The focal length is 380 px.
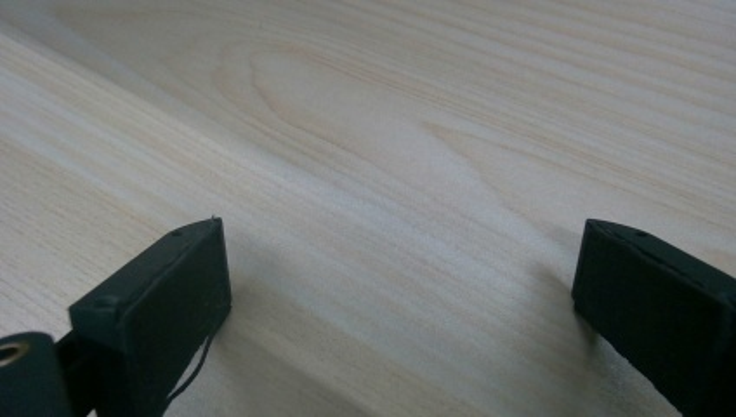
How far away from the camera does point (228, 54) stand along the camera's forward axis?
5.54 inches

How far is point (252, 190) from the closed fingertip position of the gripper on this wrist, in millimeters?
45

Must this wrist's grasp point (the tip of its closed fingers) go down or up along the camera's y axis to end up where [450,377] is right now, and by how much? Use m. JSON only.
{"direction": "down", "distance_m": 0.034}

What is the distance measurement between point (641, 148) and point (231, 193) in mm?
129

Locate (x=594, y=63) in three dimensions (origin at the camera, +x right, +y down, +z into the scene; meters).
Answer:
(0.083, -0.053, 0.137)

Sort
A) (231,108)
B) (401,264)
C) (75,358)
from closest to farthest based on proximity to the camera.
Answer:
(75,358) → (401,264) → (231,108)

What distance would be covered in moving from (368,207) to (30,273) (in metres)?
0.094

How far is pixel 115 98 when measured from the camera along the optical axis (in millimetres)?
131

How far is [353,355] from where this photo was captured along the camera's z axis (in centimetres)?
9.2

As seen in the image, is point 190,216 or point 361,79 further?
point 361,79

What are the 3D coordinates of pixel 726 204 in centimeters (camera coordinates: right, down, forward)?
(10.6, -0.1, 11.0)

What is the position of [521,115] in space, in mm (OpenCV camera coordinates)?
(52, -31, 126)

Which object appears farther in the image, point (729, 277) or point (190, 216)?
point (190, 216)

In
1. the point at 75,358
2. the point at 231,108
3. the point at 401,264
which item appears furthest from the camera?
the point at 231,108

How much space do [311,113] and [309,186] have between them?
0.094 ft

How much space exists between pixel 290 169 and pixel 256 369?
5.7 cm

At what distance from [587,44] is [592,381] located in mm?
120

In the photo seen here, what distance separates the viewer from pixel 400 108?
0.128 m

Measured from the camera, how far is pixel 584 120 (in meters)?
0.125

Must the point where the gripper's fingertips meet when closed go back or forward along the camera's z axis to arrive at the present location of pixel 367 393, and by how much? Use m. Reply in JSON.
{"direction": "back", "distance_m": 0.024}

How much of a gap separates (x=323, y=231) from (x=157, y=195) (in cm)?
5.2

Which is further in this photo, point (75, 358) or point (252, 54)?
point (252, 54)

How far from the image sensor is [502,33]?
5.70 inches

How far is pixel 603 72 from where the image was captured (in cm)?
13.5

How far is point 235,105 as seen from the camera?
12.9 centimetres

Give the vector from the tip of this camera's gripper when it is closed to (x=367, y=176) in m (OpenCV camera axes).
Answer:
(-0.009, -0.016, 0.003)

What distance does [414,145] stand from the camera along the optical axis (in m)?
0.121
